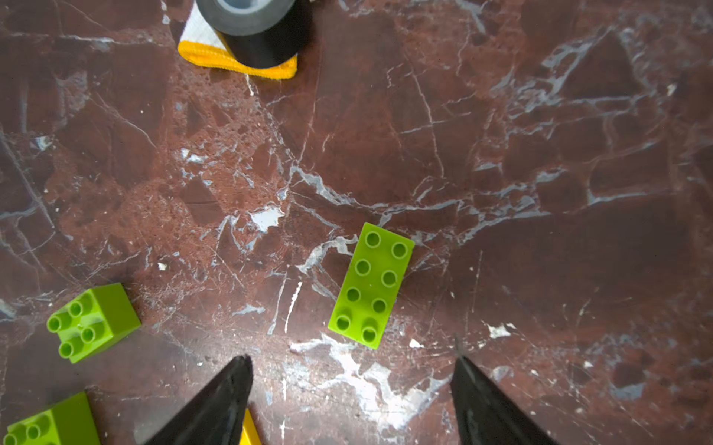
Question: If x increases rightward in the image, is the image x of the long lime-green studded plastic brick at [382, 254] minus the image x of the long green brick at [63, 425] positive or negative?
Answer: positive

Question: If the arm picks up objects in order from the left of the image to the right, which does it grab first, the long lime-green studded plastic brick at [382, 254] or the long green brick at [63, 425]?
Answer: the long green brick

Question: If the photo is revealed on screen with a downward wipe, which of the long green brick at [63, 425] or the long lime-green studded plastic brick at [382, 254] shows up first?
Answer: the long lime-green studded plastic brick

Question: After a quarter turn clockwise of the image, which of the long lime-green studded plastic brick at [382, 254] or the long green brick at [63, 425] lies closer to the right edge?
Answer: the long lime-green studded plastic brick

